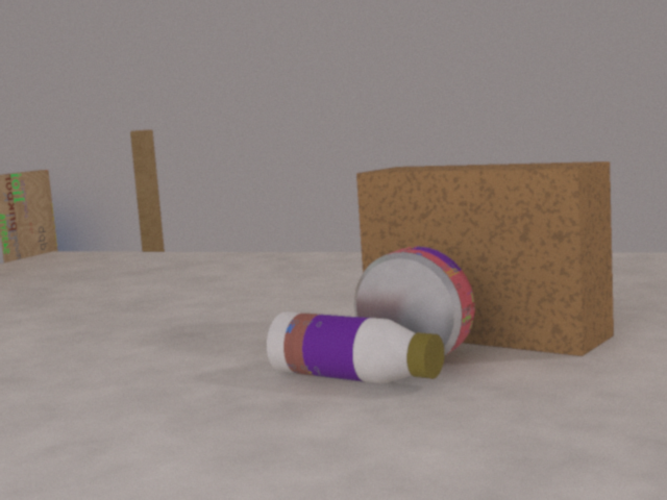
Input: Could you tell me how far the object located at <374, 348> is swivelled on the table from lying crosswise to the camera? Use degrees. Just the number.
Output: 33
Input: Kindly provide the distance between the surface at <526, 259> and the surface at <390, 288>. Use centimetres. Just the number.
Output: 10.6
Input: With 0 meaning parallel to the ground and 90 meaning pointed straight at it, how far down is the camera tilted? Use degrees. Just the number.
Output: 8
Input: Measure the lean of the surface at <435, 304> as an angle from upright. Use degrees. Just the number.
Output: 0
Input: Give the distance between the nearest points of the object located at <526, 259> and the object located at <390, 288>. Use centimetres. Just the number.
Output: 3.8
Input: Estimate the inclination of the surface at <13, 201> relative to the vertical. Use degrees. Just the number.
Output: 0
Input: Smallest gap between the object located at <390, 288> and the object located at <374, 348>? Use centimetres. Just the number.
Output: 1.0
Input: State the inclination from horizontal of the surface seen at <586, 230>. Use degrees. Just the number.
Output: 90
